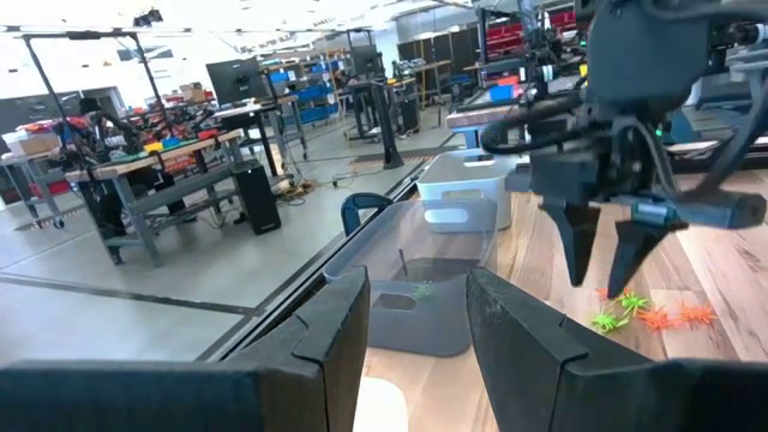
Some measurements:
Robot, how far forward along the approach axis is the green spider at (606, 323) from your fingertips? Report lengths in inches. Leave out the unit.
7.8
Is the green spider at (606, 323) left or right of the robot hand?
right
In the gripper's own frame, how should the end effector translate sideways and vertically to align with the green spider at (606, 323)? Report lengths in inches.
right: 7.3 and down: 5.9
